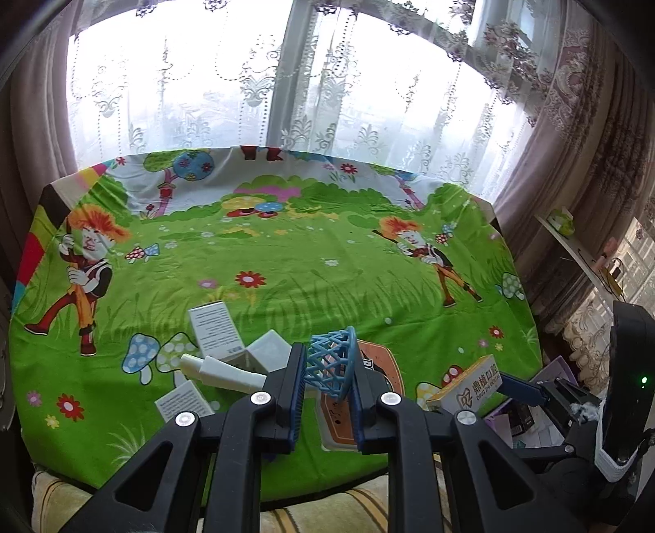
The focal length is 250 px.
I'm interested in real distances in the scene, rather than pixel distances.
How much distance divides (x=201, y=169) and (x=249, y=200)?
150mm

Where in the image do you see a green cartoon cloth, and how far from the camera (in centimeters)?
[287, 267], 36.1 centimeters

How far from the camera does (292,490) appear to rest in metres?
0.166

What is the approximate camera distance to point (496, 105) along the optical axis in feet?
1.885

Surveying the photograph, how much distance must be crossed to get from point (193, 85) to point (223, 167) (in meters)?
0.246

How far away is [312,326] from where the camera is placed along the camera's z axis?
296 millimetres

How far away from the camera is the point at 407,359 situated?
0.289 meters

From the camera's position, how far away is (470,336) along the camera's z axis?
33.5cm

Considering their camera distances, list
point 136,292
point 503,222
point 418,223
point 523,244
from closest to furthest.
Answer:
1. point 136,292
2. point 418,223
3. point 503,222
4. point 523,244

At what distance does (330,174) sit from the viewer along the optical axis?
0.576 metres

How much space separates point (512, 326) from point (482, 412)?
20.1 cm

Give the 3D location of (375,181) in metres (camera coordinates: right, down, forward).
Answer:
(0.137, -0.269, 0.617)

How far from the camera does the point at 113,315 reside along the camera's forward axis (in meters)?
0.237

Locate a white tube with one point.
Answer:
(223, 371)

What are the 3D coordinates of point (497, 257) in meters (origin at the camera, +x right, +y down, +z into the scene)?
(0.360, -0.053, 0.431)

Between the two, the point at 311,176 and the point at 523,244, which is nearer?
the point at 311,176

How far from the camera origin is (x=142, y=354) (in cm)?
21.7

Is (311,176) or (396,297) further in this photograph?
(311,176)

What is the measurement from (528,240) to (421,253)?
987 mm
